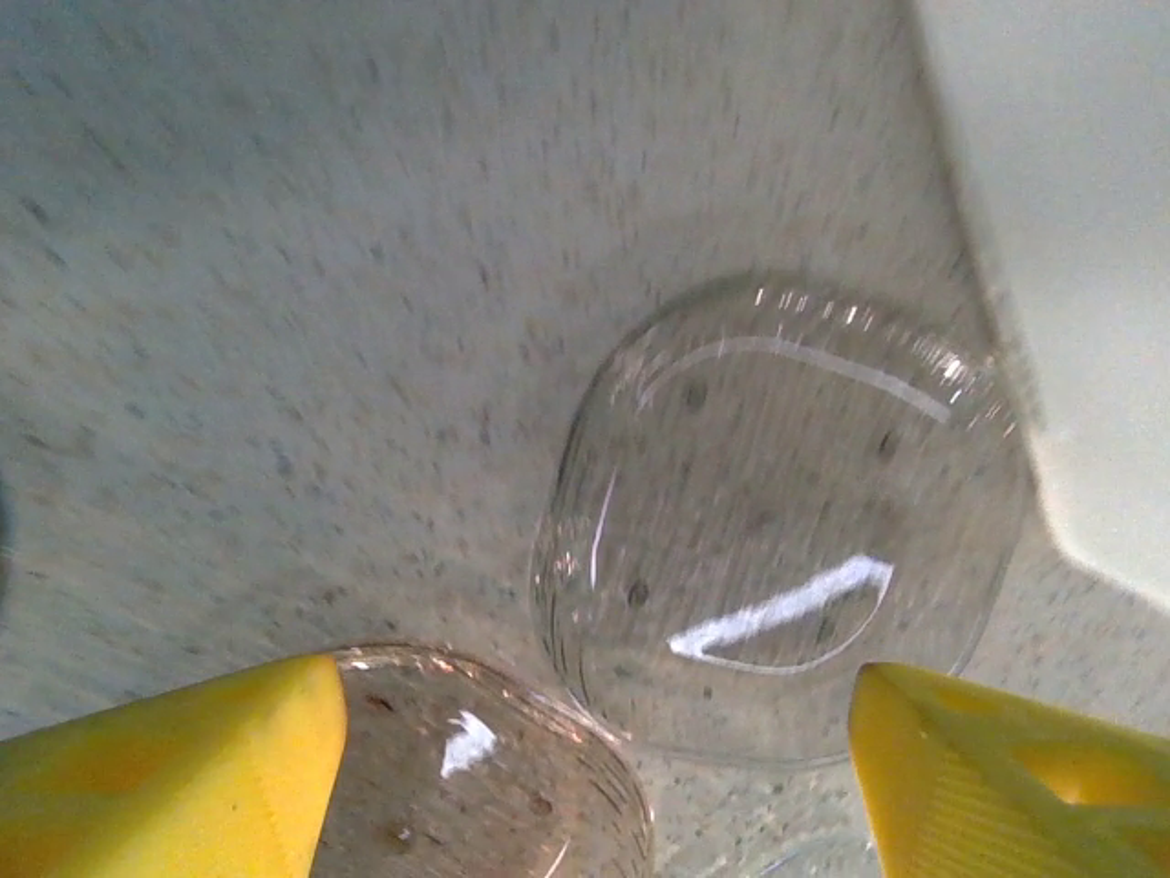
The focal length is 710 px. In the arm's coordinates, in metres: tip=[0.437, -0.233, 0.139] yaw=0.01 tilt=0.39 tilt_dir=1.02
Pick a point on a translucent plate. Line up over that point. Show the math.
Translucent plate: at (787, 507)
Spot straight below the gripper: (513, 500)
Error right in the picture ≈ 0.085 m
Error up in the picture ≈ -0.007 m
Picture right, in the arm's axes = (cos(yaw), sin(yaw)) = (cos(0.01), sin(0.01)) = (1.000, 0.010)
Picture up, in the arm's axes = (-sin(yaw), cos(yaw)) = (-0.010, 1.000)
Move = error right · picture right + error up · picture up = 0.085 · (1.000, 0.010) + (-0.007) · (-0.010, 1.000) = (0.085, -0.006) m
Goal = tip + move = (0.437, -0.233) + (0.085, -0.006) = (0.522, -0.239) m
Distance to move = √(0.085² + (-0.006)²) = 0.085 m
Lined up before the move (within 0.02 m)? 0.085 ≥ 0.02, so no
